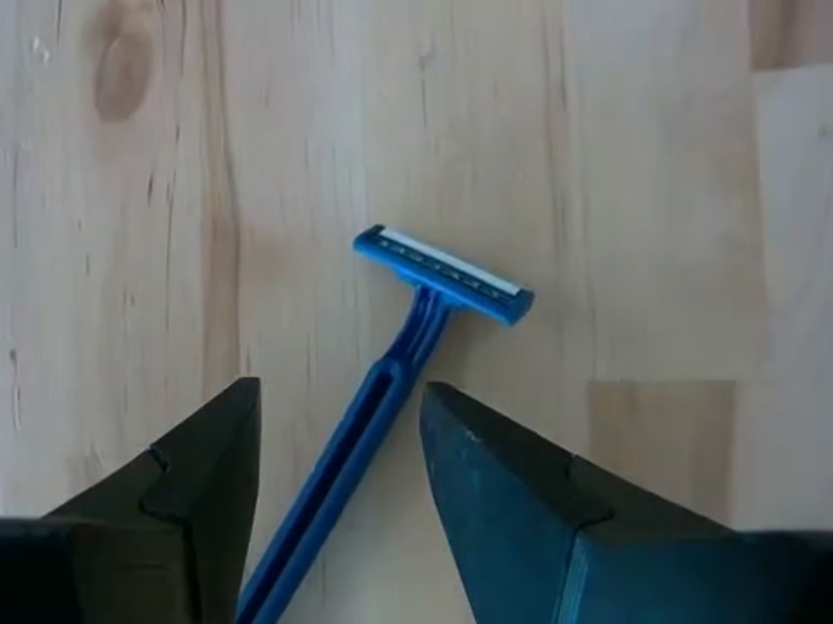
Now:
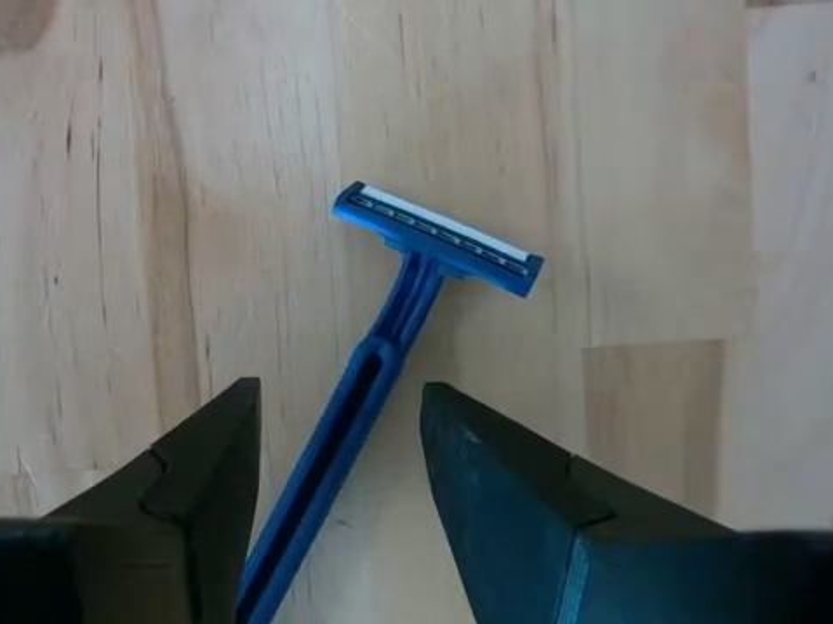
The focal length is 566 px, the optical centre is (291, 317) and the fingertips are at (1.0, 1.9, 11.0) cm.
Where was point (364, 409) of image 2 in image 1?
[374, 419]
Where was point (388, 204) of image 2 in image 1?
[402, 243]
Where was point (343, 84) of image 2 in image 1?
[371, 143]
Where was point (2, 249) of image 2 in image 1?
[93, 274]
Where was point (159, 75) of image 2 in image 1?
[223, 138]
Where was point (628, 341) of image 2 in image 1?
[635, 377]
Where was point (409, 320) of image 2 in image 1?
[421, 345]
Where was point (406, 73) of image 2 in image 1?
[426, 133]
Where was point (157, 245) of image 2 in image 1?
[213, 274]
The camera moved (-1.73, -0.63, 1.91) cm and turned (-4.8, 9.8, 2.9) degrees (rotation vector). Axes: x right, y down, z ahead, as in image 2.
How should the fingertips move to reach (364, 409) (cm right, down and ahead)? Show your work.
Match in image 1: (374, 419)
Lens distortion: small
Corrected for the turn = (374, 419) rotated by (4.8, -9.8, -2.9) degrees = (280, 368)
Shift in x = 280 - 364 = -84 px
Pixels from centre = 280 - 291 = -11 px
Depth = (focal length * move right - pixels from centre * move ahead) / shift = (566 * (-1.73) - (-11) * 1.91) / (-84) = (-979.18 - (-21.01)) / (-84) = -958.17 / (-84) = 11.4 cm
Right of the camera = (x - centre x) * depth / focal length = (364 - 291) * 11.4 / 566 = 1.5 cm
Down from the camera = (y - centre y) * depth / focal length = (409 - 317) * 11.4 / 566 = 1.9 cm
From the fingertips = (right, down, depth) - fingertips = (1.5, 1.9, 11.4) - (1.0, 1.9, 11.0) = (0.5, 0.0, 0.4) cm
Is that point where the fingertips would close? yes
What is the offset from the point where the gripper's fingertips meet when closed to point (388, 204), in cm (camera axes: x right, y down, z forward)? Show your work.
Match in image 1: (402, 243)
Lens distortion: small
Corrected for the turn = (402, 243) rotated by (4.8, -9.8, -2.9) degrees = (300, 193)
Shift in x = 300 - 388 = -88 px
Pixels from centre = 300 - 291 = 9 px
Depth = (focal length * move right - pixels from centre * move ahead) / shift = (566 * (-1.73) - 9 * 1.91) / (-88) = (-979.18 - 17.19) / (-88) = -996.37 / (-88) = 11.3 cm
Right of the camera = (x - centre x) * depth / focal length = (388 - 291) * 11.3 / 566 = 1.9 cm
Down from the camera = (y - centre y) * depth / focal length = (204 - 317) * 11.3 / 566 = -2.3 cm
From the fingertips = (right, down, depth) - fingertips = (1.9, -2.3, 11.3) - (1.0, 1.9, 11.0) = (0.9, -4.2, 0.3) cm
Is that point where the fingertips would close? no
